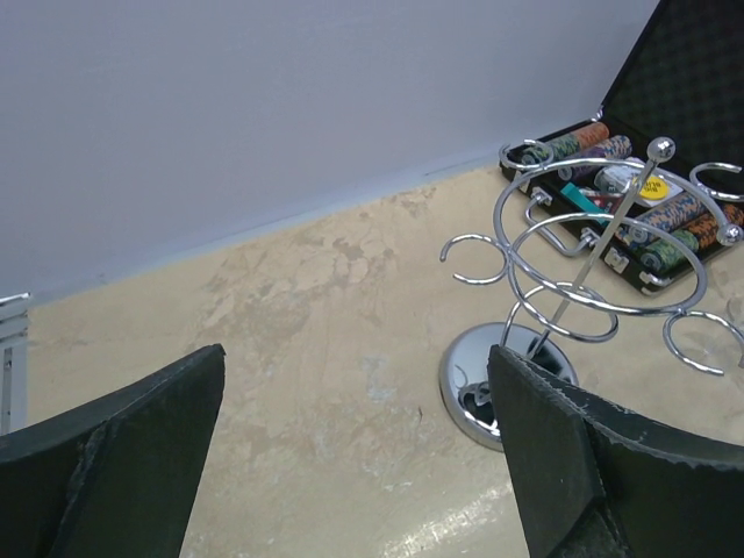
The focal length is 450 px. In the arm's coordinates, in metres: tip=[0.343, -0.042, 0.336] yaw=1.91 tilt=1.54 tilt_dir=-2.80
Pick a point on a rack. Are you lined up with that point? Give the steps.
Rack: pixel (458, 386)
Going straight down, the gripper lands at: (373, 548)
Offset right in the picture ~ 0.090 m
Offset up in the picture ~ 0.145 m
Picture right, in the arm's axes = (cos(yaw), sin(yaw)) = (cos(1.91), sin(1.91)) = (-0.333, 0.943)
Picture up, in the arm's axes = (-sin(yaw), cos(yaw)) = (-0.943, -0.333)
Move = offset right * picture right + offset up * picture up = 0.090 * (-0.333, 0.943) + 0.145 * (-0.943, -0.333) = (-0.167, 0.037) m
Target = tip + move = (0.343, -0.042) + (-0.167, 0.037) = (0.176, -0.005) m
Distance to move = sqrt((-0.167)**2 + 0.037**2) = 0.171 m
Lined up (within 0.02 m)? 0.171 >= 0.02, so no
